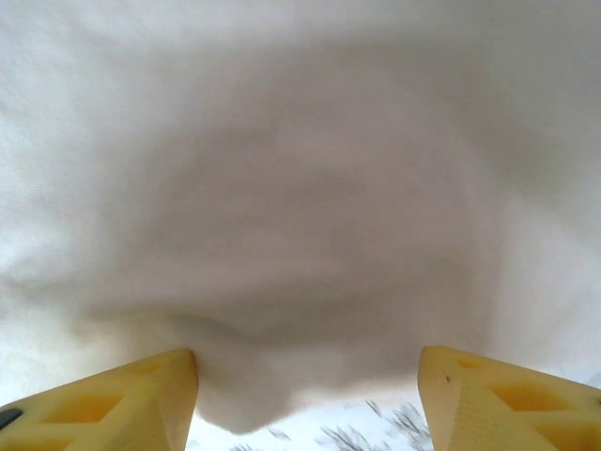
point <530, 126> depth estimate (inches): 3.6
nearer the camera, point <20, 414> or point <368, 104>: point <20, 414>
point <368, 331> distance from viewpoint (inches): 3.9
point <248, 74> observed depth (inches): 3.2
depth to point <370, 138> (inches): 3.4
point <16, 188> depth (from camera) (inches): 3.2
